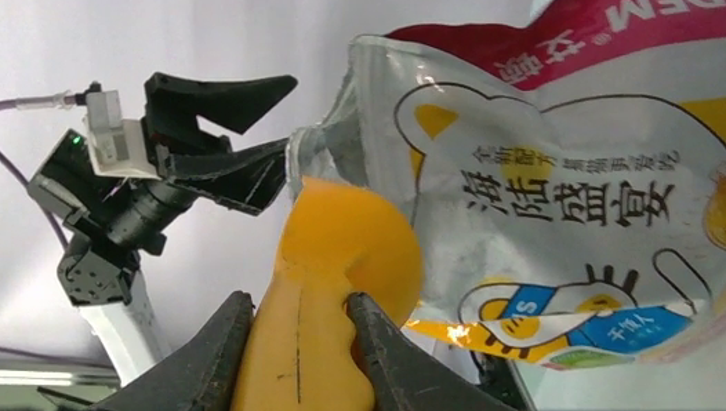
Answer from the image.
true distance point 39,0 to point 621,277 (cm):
76.7
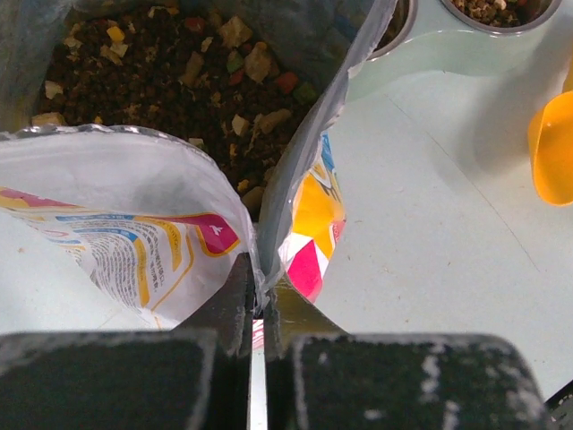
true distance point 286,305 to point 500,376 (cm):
6.3
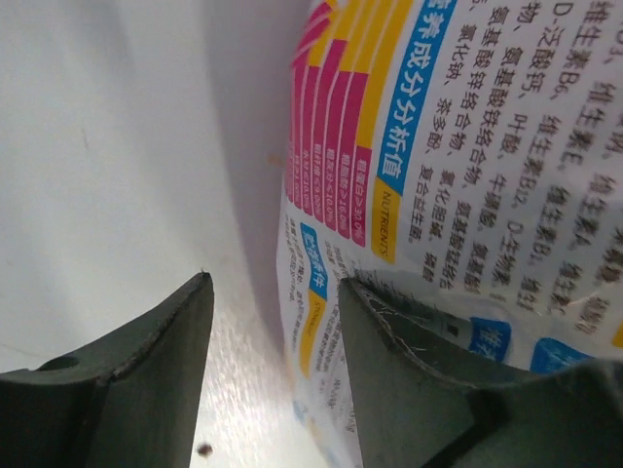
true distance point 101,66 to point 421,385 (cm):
15.6
